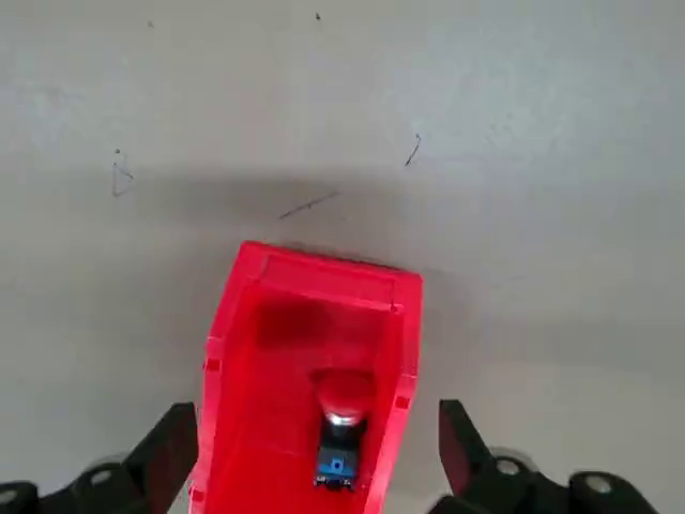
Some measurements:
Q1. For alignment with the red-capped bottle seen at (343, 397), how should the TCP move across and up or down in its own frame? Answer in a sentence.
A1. Move 0.8 centimetres right and 4.8 centimetres down.

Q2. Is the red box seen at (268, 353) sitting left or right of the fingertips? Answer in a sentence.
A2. I'm going with left.

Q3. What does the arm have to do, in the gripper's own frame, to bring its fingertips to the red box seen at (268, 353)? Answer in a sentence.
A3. It's 4.5 centimetres left, 2.7 centimetres down and 13.1 centimetres forward in the gripper's frame.

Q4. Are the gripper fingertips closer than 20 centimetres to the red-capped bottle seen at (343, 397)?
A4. Yes

